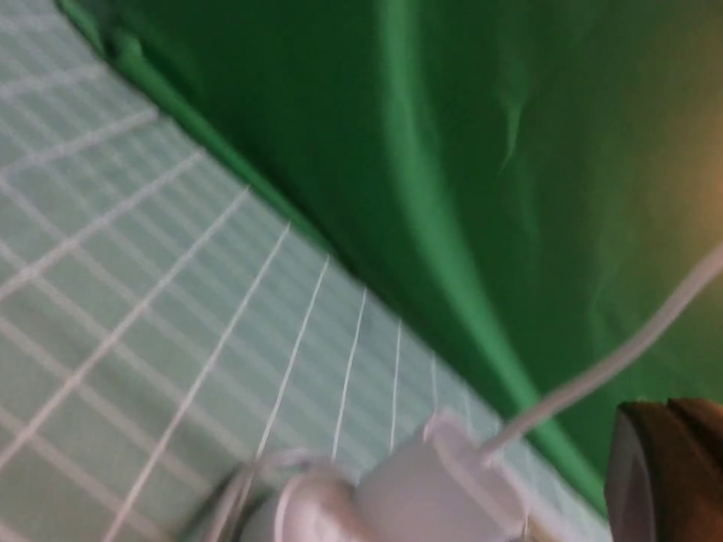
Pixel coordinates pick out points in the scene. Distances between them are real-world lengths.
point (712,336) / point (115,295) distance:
54.9 cm.
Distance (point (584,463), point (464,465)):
42.7 cm.
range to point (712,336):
65.1 cm.
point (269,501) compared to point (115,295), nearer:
Point (269,501).
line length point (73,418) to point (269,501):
9.6 cm.
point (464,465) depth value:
35.6 cm.
